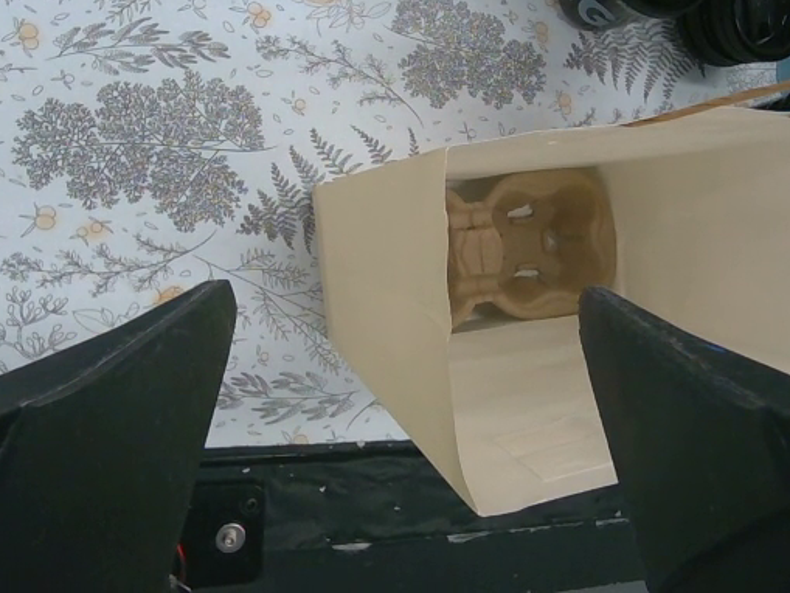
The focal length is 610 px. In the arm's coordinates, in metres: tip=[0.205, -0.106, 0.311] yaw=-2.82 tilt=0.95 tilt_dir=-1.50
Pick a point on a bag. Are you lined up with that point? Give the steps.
Bag: pixel (769, 228)
Spot straight below the gripper: (271, 263)
Offset right in the image ≈ 0.231 m
Offset up in the image ≈ 0.024 m
Image right, in the arm's axes = (cos(yaw), sin(yaw)) = (cos(-2.82), sin(-2.82)) = (-0.949, -0.316)
Image up, in the arm's axes = (-sin(yaw), cos(yaw)) = (0.316, -0.949)
Move = offset right · image right + offset up · image up = 0.231 · (-0.949, -0.316) + 0.024 · (0.316, -0.949) = (-0.212, -0.096) m
New position = tip + move = (0.205, -0.106) + (-0.212, -0.096) = (-0.007, -0.202) m
Distance to move = √((-0.212)² + (-0.096)²) = 0.233 m
Lined up (within 0.02 m)? 0.233 ≥ 0.02, so no
